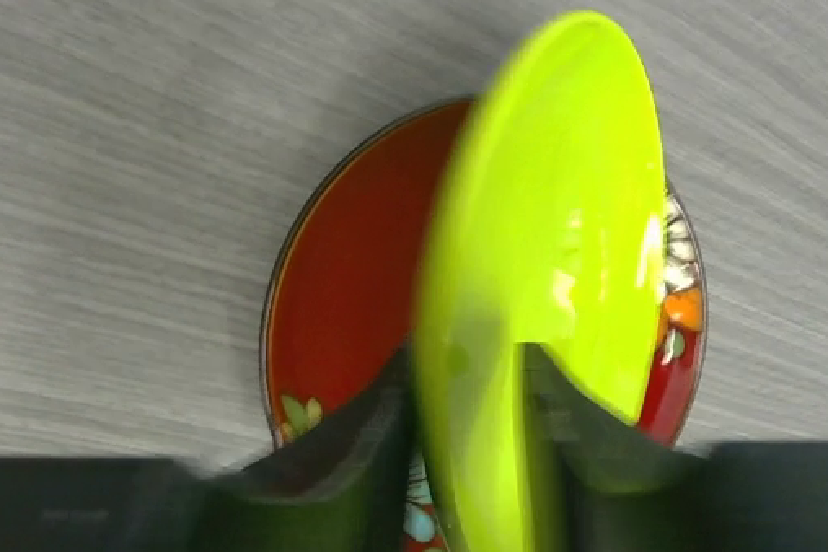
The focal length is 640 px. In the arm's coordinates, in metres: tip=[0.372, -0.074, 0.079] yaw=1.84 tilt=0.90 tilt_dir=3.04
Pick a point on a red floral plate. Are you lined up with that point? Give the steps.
Red floral plate: at (336, 313)
Where the gripper would land, going straight down: (474, 355)
Gap right in the picture: about -0.022 m
Gap up in the picture: about 0.006 m
Picture right, in the arm's axes = (cos(yaw), sin(yaw)) = (cos(1.84), sin(1.84)) = (-0.266, 0.964)
Picture up, in the arm's axes = (-sin(yaw), cos(yaw)) = (-0.964, -0.266)
Move = gap right * picture right + gap up * picture up = -0.022 * (-0.266, 0.964) + 0.006 * (-0.964, -0.266) = (0.000, -0.023) m
New position = tip + move = (0.372, -0.074) + (0.000, -0.023) = (0.372, -0.097) m
Length of the move = sqrt(0.000^2 + (-0.023)^2) = 0.023 m
Lined up (within 0.02 m)? 0.023 >= 0.02, so no
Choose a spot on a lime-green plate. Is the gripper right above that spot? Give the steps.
Lime-green plate: at (546, 228)
Where the gripper would land, going straight down: (474, 355)
Gap right in the picture: about 0.029 m
Gap up in the picture: about 0.030 m
Picture right, in the arm's axes = (cos(yaw), sin(yaw)) = (cos(1.84), sin(1.84)) = (-0.266, 0.964)
Picture up, in the arm's axes = (-sin(yaw), cos(yaw)) = (-0.964, -0.266)
Move = gap right * picture right + gap up * picture up = 0.029 * (-0.266, 0.964) + 0.030 * (-0.964, -0.266) = (-0.037, 0.020) m
New position = tip + move = (0.372, -0.074) + (-0.037, 0.020) = (0.335, -0.054) m
Length of the move = sqrt((-0.037)^2 + 0.020^2) = 0.042 m
Lined up (within 0.02 m)? 0.042 >= 0.02, so no
